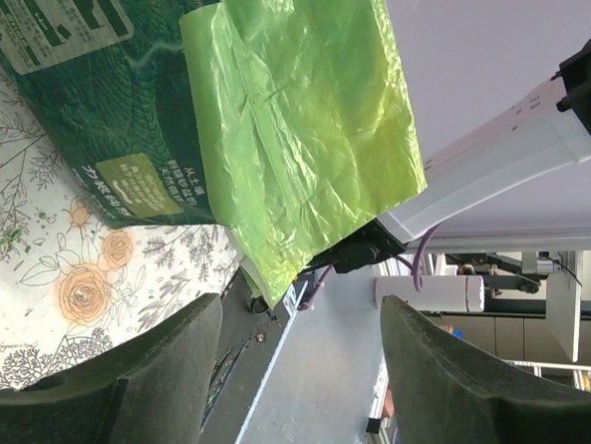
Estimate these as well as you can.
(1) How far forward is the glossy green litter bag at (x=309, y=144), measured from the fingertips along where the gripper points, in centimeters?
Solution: Roughly 8.0 centimeters ahead of the tips.
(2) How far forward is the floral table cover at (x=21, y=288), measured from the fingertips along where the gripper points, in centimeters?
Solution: Roughly 5.8 centimeters ahead of the tips.
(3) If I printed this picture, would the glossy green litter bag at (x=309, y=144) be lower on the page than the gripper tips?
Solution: No.
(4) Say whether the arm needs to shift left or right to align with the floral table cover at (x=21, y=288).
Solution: The answer is left.
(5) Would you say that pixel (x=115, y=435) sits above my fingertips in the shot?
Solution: No.
